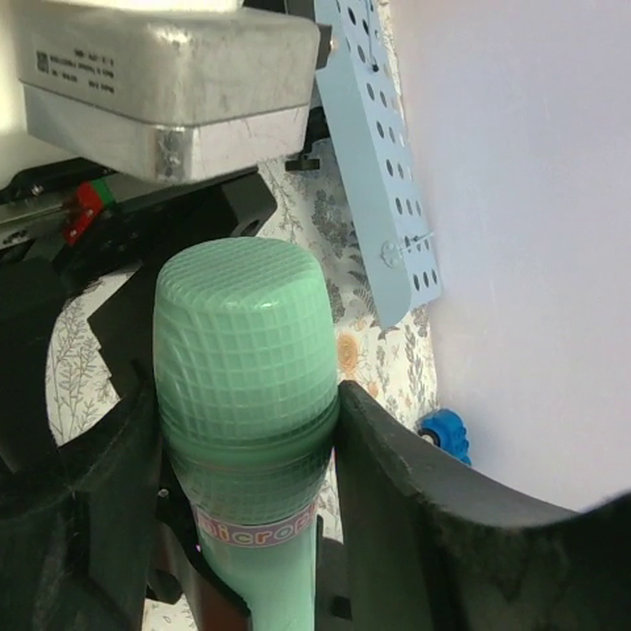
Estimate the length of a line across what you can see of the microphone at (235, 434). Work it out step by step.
Physical size ≈ 3.7 cm
Opposite edges: (163, 434), (330, 434)
Apparent size = 330 - 163 = 167 px
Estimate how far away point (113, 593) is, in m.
0.089
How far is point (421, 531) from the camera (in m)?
0.066
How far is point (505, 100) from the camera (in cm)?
65.5
